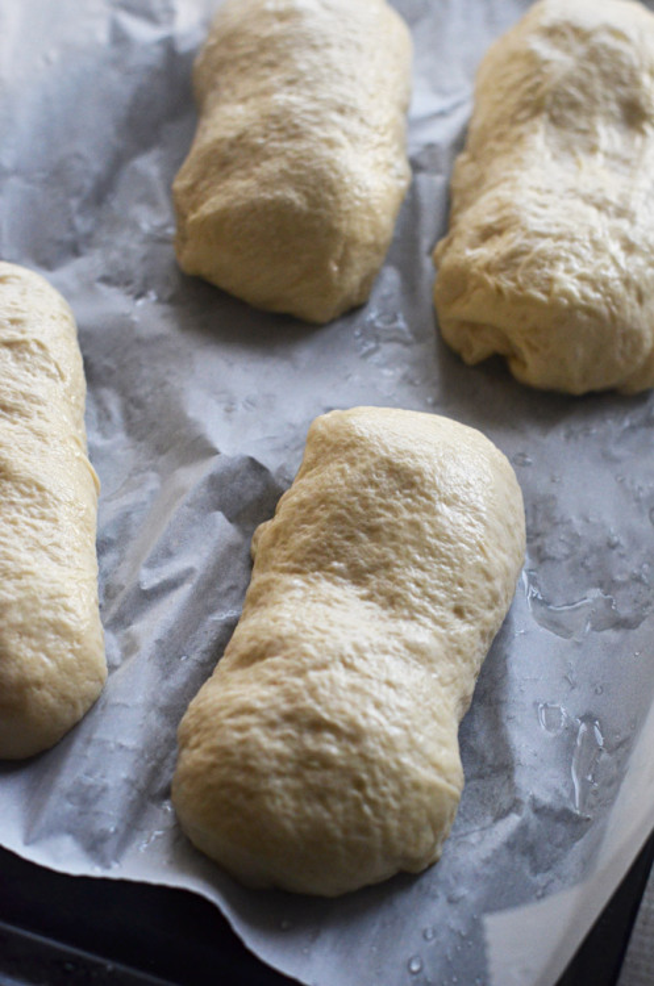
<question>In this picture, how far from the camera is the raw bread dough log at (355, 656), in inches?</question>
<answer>Roughly 14.9 inches.</answer>
